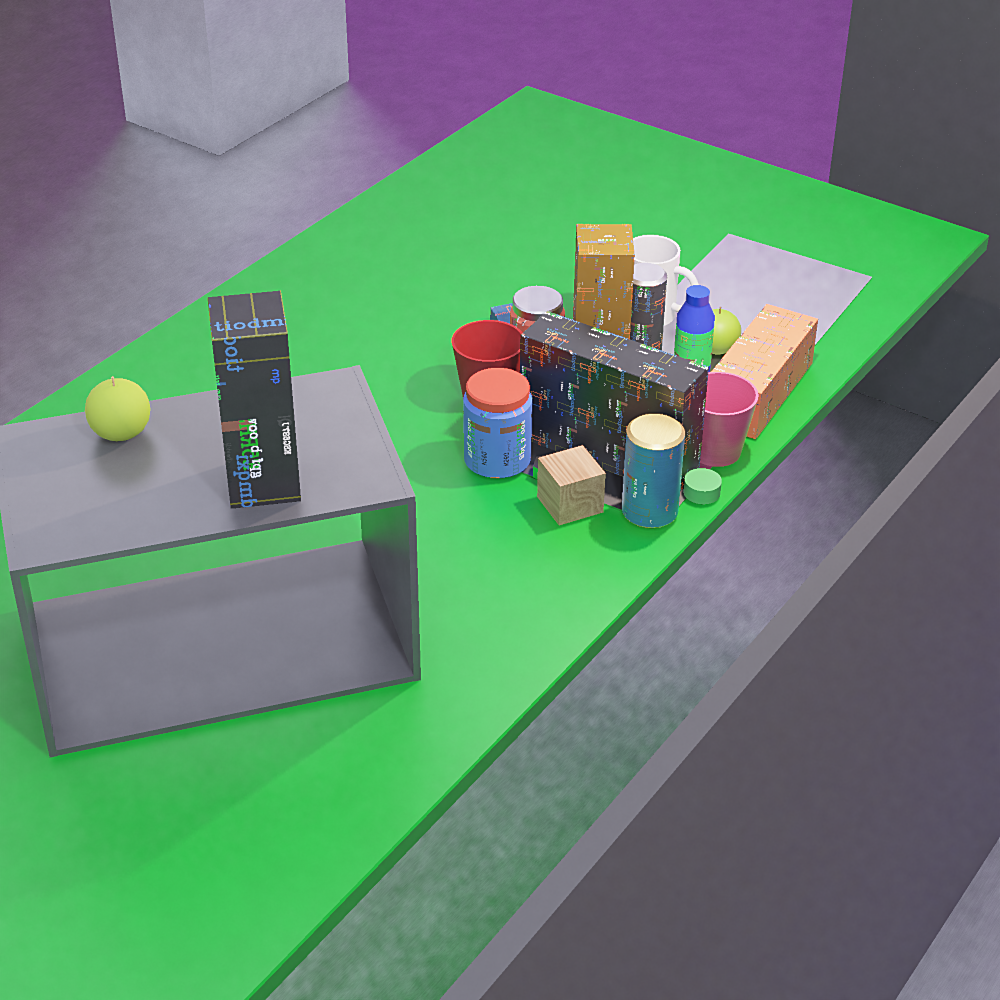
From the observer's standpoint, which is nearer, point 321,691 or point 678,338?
point 321,691

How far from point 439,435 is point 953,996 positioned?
3.230ft

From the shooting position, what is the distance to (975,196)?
3.049m

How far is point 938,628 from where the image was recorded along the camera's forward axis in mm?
1788

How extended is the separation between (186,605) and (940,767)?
85.6 cm

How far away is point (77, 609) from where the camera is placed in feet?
6.582

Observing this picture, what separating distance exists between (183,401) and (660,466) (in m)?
0.538

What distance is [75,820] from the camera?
5.849 ft

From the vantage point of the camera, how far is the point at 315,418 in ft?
6.156

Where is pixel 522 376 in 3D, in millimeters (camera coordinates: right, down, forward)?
(27, -146, 2167)

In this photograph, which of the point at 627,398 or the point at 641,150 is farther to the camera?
the point at 641,150

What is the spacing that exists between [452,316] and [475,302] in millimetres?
46

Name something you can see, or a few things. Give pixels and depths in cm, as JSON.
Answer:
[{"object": "block", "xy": [571, 485], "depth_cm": 210.0}, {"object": "box", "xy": [606, 390], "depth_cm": 213.9}]

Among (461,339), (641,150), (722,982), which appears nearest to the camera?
(722,982)

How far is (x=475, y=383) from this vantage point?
7.070 ft

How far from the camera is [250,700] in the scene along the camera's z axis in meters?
1.900

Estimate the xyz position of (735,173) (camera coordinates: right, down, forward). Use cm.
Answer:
(35.7, -49.5, 278.4)

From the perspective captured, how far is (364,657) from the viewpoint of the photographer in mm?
1950
